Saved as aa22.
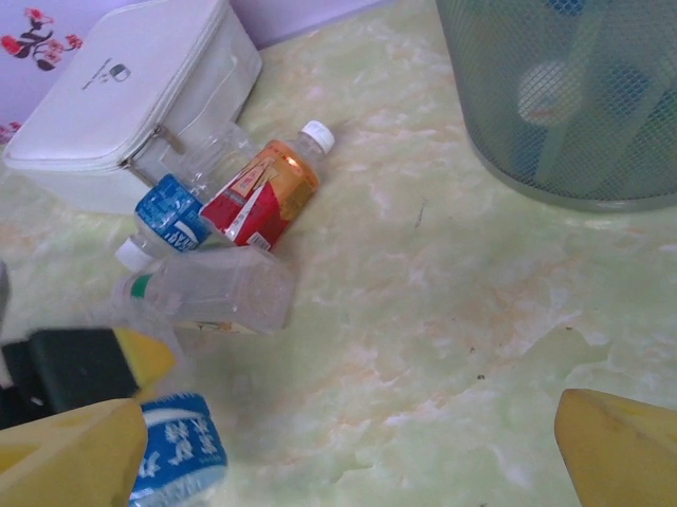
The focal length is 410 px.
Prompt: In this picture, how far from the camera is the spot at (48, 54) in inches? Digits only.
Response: 23.0

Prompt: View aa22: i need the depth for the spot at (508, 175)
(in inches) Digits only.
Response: 12.0

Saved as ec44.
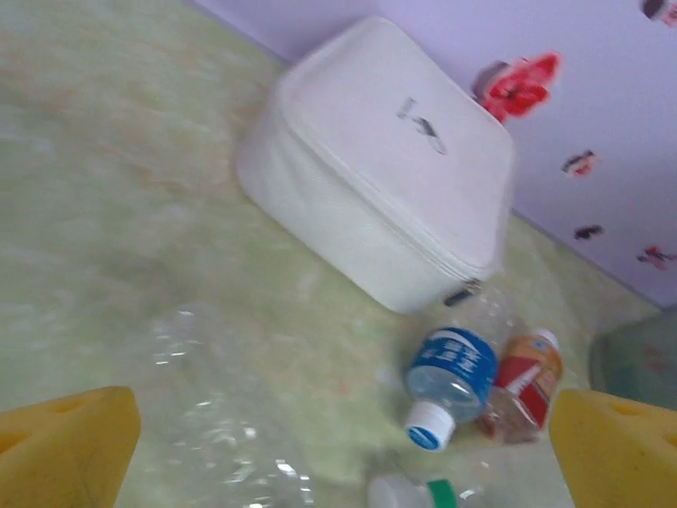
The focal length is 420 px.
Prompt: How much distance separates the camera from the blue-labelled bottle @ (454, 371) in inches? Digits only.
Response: 12.1

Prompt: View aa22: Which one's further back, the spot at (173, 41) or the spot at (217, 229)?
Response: spot at (173, 41)

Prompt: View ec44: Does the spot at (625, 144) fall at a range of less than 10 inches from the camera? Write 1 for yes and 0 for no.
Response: 0

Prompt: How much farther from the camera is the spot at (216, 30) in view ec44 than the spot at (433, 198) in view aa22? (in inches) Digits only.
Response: 3.9

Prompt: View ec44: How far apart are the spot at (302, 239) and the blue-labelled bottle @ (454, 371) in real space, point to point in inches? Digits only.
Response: 6.3

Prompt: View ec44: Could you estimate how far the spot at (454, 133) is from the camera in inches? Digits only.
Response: 16.3

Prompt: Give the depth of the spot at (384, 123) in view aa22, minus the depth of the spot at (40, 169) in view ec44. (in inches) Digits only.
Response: 4.8

